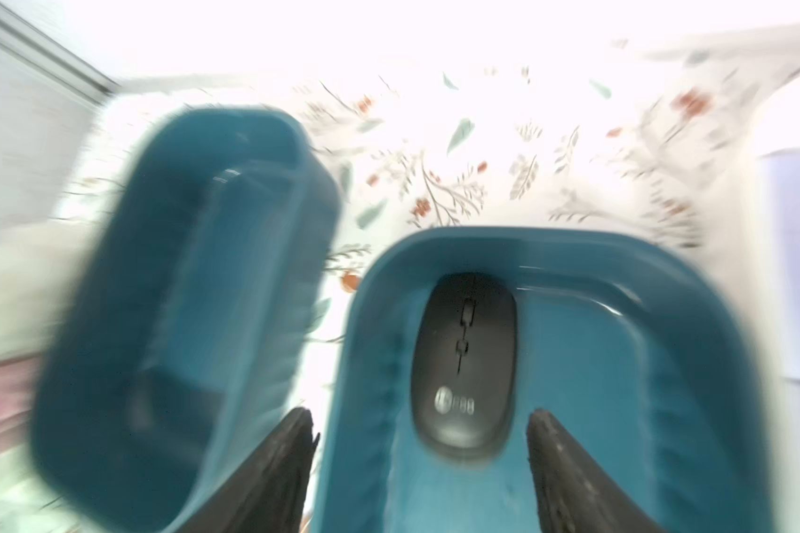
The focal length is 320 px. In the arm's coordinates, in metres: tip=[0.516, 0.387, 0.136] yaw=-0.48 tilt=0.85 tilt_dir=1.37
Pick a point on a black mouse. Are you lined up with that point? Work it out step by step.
Black mouse: pixel (463, 363)
Where the gripper would land if it went straight down: (468, 405)
Gap right in the picture ≈ -0.003 m
Gap up in the picture ≈ 0.020 m
Picture right, in the arm's axes = (cos(yaw), sin(yaw)) = (cos(-0.48), sin(-0.48)) = (0.887, -0.462)
Picture up, in the arm's axes = (-sin(yaw), cos(yaw)) = (0.462, 0.887)
Move = gap right × picture right + gap up × picture up = -0.003 × (0.887, -0.462) + 0.020 × (0.462, 0.887) = (0.007, 0.019) m
New position = tip + move = (0.516, 0.387) + (0.007, 0.019) = (0.523, 0.406) m
Length of the move = √(0.007² + 0.019²) = 0.02025 m
Lined up (within 0.02 m)? 0.02025 ≥ 0.02, so no
